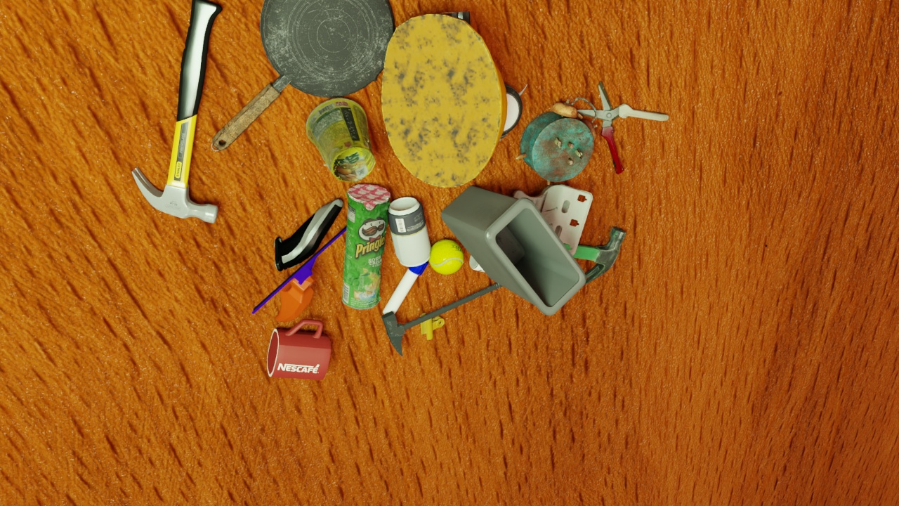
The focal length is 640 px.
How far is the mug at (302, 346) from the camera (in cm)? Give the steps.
Opposite edges: (268, 349), (331, 349)
Actual size parallel to the image plane ≈ 11.7 cm
Apparent size = 331 - 268 = 63 px
Depth = focal length · actual size / apparent size = 640 · 11.7 / 63 = 118.9 cm
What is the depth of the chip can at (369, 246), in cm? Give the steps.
Opposite edges: (368, 183), (362, 309)
Actual size parallel to the image plane ≈ 22.2 cm
Apparent size = √((368 - 362)² + (309 - 183)²) = 126 px
Depth = focal length · actual size / apparent size = 640 · 22.2 / 126 = 112.8 cm
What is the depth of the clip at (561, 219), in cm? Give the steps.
Opposite edges: (515, 191), (576, 252)
Actual size parallel to the image plane ≈ 16.3 cm
Apparent size = √((576 - 515)² + (252 - 191)²) = 86 px
Depth = focal length · actual size / apparent size = 640 · 16.3 / 86 = 121.3 cm
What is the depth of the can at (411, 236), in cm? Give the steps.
Opposite edges: (402, 197), (416, 266)
Actual size parallel to the image plane ≈ 12.7 cm
Apparent size = √((416 - 402)² + (266 - 197)²) = 70 px
Depth = focal length · actual size / apparent size = 640 · 12.7 / 70 = 116.1 cm
